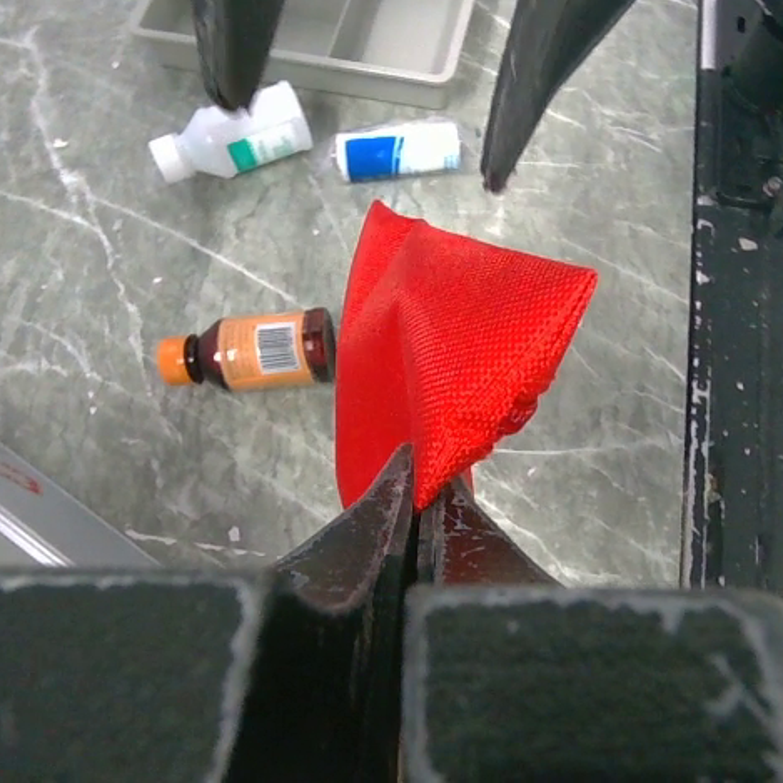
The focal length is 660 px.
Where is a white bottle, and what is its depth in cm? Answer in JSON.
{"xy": [221, 144], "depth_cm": 41.9}
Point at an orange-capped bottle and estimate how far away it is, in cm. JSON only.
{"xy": [247, 353], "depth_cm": 36.7}
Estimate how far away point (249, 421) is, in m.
0.397
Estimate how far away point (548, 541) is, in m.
0.373
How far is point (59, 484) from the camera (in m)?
0.385
